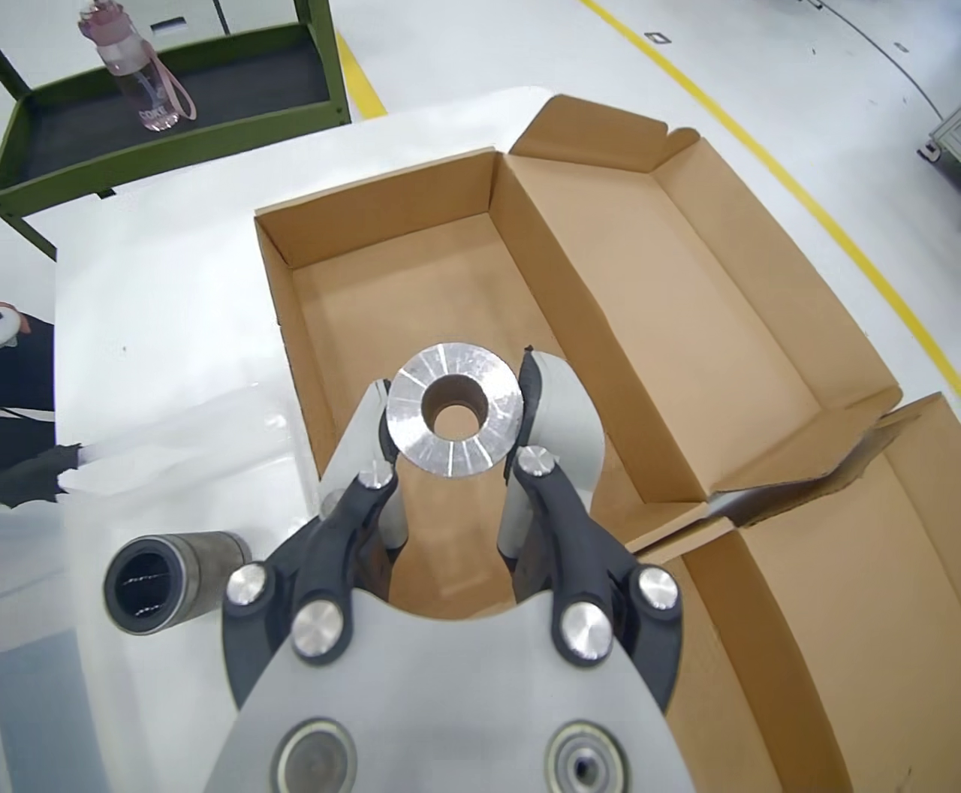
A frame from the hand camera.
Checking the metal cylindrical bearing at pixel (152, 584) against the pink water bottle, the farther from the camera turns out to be the pink water bottle.
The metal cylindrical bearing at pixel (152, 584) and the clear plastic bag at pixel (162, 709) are 101 mm apart.
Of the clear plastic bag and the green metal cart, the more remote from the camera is the green metal cart.
